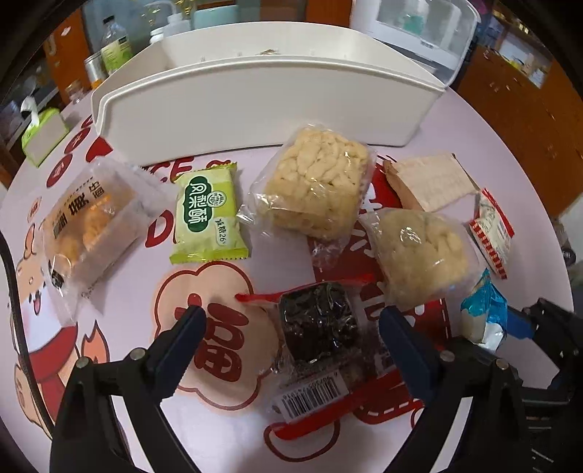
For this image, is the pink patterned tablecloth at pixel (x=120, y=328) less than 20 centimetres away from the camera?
yes
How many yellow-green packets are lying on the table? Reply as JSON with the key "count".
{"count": 1}
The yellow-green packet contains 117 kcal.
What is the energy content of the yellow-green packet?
117 kcal
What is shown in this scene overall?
Several wrapped snacks lie scattered on a table with a patterned covering, in front of a long white container. Dark gripper fingers reach in from the bottom of the view, around a packet with a dark item inside. More household items are visible in the background.
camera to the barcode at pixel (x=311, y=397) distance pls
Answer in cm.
11
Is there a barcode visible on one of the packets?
Yes, a barcode is visible on one of the packets.
